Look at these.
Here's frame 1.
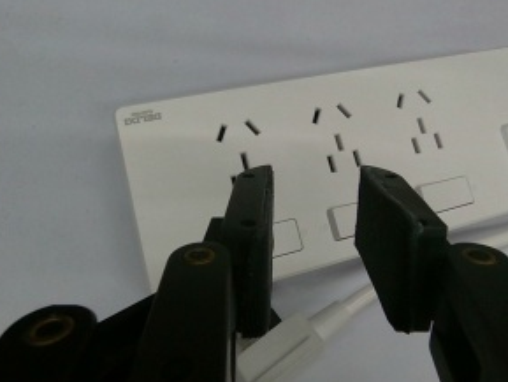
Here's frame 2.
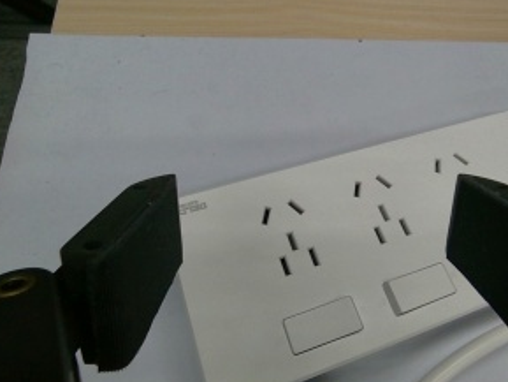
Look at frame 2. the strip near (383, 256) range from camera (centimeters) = 16
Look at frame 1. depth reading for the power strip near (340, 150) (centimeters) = 17
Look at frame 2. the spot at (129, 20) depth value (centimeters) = 27
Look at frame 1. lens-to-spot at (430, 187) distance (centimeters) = 17
